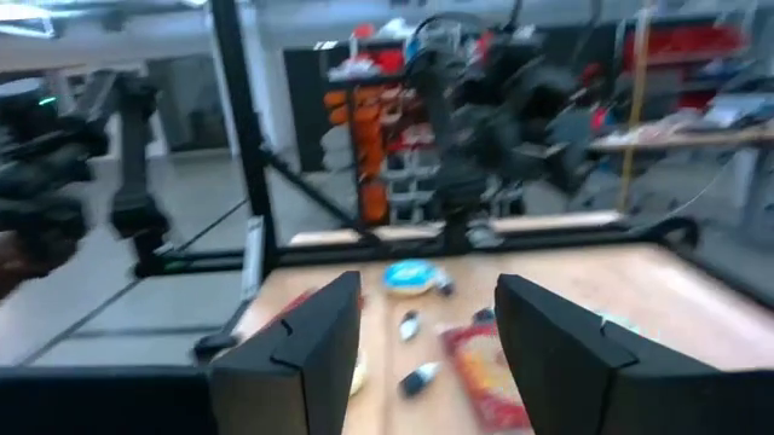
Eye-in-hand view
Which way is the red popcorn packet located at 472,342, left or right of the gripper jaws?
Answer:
Right, that's it.
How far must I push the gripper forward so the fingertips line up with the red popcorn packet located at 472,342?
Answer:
Roughly 29.2 cm.
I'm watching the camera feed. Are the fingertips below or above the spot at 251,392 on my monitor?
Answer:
In the image, the fingertips are above the spot at 251,392.
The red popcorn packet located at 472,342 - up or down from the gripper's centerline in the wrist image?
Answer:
Down from the camera's view.
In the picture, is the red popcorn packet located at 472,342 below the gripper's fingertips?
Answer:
Yes.
